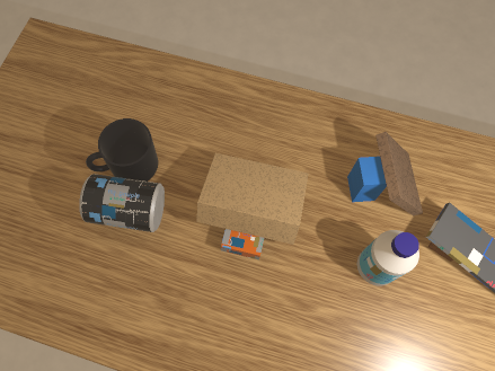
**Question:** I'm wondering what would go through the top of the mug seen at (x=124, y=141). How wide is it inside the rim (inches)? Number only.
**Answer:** 3

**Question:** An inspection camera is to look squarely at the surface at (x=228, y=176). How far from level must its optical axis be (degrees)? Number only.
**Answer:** 71

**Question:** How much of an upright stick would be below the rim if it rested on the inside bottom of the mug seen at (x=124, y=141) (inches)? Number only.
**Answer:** 3

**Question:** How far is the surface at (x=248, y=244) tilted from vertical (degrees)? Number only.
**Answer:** 90

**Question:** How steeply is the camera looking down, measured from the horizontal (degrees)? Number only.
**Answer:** 67

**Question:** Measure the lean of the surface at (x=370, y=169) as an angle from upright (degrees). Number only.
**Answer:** 90

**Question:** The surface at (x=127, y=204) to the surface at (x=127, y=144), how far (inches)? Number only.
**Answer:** 6

